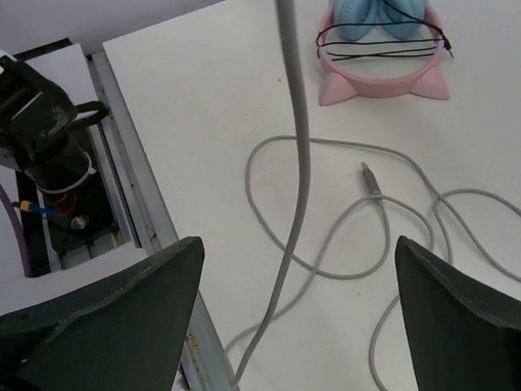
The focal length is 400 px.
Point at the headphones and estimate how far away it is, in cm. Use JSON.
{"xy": [394, 5], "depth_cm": 56.3}
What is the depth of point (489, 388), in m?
0.070
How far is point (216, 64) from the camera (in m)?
0.603
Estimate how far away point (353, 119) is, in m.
0.519
